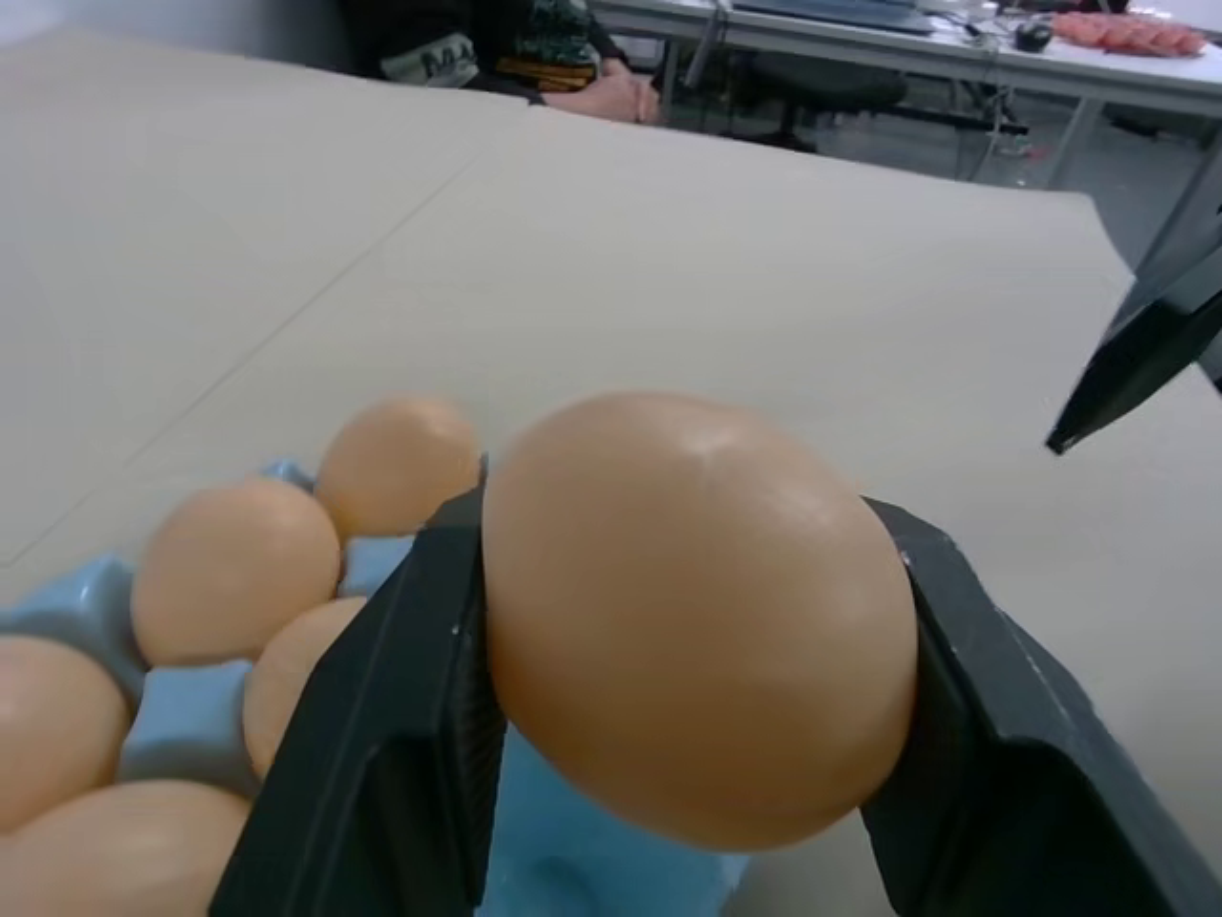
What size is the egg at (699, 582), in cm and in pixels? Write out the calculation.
Physical span ~ 4.2 cm
Endpoints: (699, 400), (699, 845)
Span in pixels = 845 - 400 = 445 px
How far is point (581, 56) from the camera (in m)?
1.024
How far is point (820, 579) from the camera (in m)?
0.066
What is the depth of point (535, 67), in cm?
98.9
